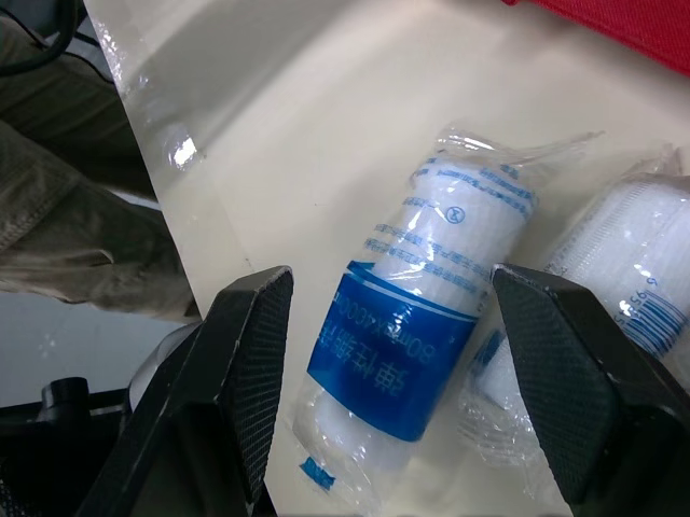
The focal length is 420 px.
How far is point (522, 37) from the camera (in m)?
0.139
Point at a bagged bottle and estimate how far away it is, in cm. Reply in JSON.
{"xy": [408, 304], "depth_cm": 10.5}
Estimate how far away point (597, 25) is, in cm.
12.3
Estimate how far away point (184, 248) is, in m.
0.183
